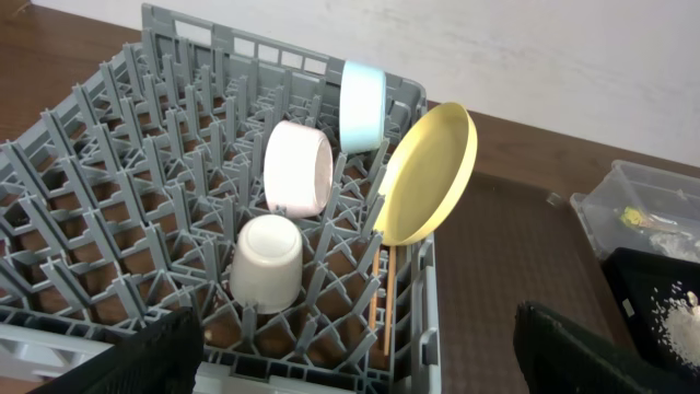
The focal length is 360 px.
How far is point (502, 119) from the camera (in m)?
0.772
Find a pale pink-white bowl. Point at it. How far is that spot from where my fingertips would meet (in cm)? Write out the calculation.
Where the fingertips would meet: pixel (349, 323), depth ≈ 9.5 cm
Pale pink-white bowl: pixel (298, 175), depth ≈ 37.4 cm
Ahead = object depth − fingertip depth = 37.4 − 9.5 = 27.9 cm
Right of the fingertips ≈ -5.7 cm
Down from the fingertips ≈ -5.7 cm
Total distance = √(ahead² + right² + down²) = √(27.9² + (-5.7)² + (-5.7)²) = 29.0 cm
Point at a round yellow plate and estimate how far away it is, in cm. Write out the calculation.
Location: (431, 163)
Edge pixels: (391, 245), (461, 106)
Span in the image = √((461 − 391)² + (245 − 106)²) = 156 px
Real span ≈ 17.5 cm
Distance from the camera = focal length × real span ÷ span in the image = 360 × 17.5 ÷ 156 = 40.4 cm
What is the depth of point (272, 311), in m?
0.365
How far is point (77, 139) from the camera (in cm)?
46.4
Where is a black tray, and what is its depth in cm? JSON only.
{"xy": [640, 271], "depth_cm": 56.5}
